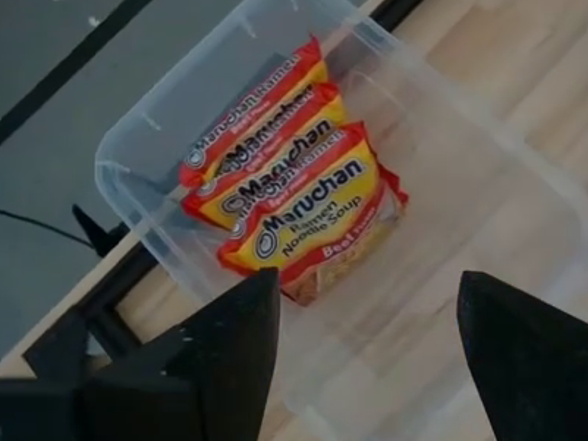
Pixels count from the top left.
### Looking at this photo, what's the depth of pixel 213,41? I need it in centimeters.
Maybe 30.3 centimeters.

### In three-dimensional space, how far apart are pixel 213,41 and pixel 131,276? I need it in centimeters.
About 23.2 centimeters, straight-line.

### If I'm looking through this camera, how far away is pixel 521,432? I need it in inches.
3.0 inches.

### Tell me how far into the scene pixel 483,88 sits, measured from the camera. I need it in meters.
Somewhere near 0.406 meters.

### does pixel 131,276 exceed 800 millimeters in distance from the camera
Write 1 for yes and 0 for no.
0

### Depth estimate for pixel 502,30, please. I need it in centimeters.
Approximately 41.2 centimeters.

